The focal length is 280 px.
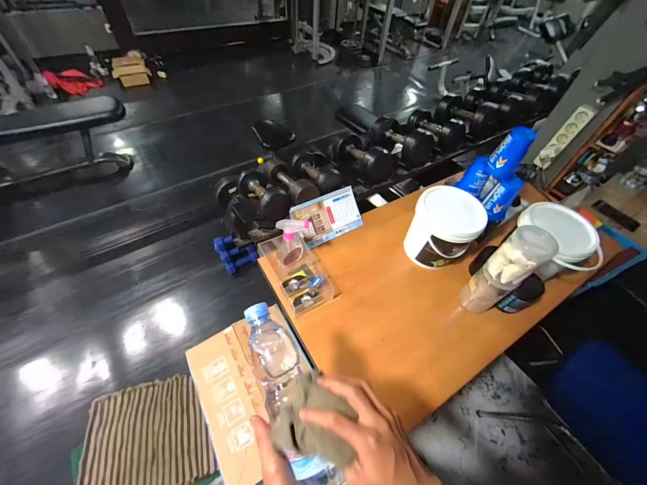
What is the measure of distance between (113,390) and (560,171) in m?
2.437

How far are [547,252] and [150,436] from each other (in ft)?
5.536

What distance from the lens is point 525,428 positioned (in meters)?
1.416

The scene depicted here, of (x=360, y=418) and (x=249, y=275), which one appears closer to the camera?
(x=360, y=418)

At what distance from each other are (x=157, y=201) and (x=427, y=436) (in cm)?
255.4

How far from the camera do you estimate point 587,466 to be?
3.383 ft

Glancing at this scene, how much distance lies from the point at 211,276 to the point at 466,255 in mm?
1526

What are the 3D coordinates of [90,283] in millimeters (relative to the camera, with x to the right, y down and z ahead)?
(-1660, 292, 1984)

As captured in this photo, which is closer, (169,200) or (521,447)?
(521,447)

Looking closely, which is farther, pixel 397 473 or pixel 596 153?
pixel 596 153

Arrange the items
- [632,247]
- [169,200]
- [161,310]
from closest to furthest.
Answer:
[632,247] → [161,310] → [169,200]

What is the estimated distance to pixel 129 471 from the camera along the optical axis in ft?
3.889

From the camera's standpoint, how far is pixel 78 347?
155.6 centimetres

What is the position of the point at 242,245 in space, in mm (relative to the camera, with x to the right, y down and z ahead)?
(-378, 13, 1304)

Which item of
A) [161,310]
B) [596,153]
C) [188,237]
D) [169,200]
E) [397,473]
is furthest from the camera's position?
[169,200]

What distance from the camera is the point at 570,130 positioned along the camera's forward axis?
1.184 meters

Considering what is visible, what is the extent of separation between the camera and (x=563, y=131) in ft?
3.970

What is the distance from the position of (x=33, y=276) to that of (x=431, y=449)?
105.94 inches

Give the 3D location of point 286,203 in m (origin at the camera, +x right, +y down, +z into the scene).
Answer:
(-0.122, -0.128, 0.909)

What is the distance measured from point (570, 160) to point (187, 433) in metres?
2.184

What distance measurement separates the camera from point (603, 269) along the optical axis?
49.53 inches

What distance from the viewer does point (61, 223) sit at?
2.101 m

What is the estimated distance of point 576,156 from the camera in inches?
51.93
